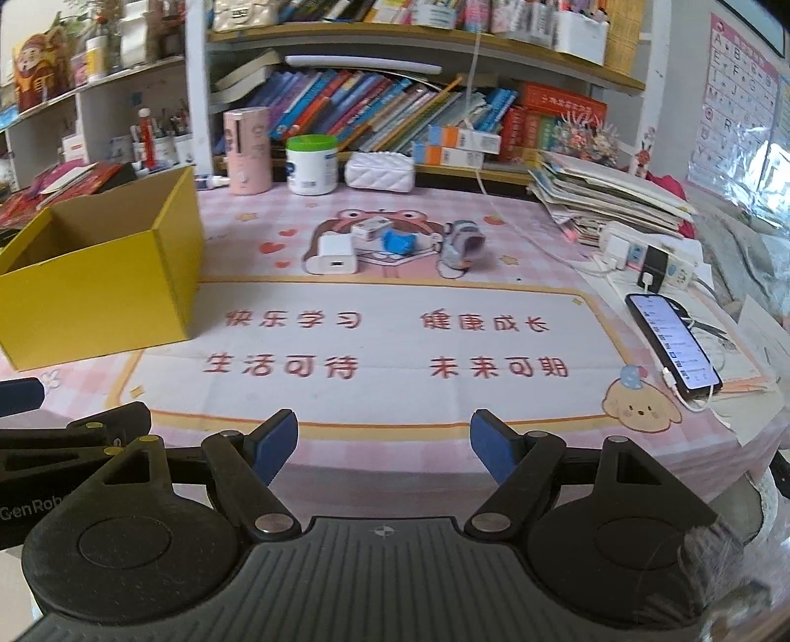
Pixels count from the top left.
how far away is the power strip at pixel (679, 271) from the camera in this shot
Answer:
44.0 centimeters.
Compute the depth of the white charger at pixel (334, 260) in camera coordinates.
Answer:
42.4 centimeters.
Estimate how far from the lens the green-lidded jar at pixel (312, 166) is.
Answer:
60.1 centimeters.
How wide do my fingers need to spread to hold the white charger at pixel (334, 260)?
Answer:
4.5 centimeters.
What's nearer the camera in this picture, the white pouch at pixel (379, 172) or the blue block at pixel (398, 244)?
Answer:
The blue block.
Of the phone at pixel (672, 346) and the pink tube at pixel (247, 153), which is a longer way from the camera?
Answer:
The pink tube.
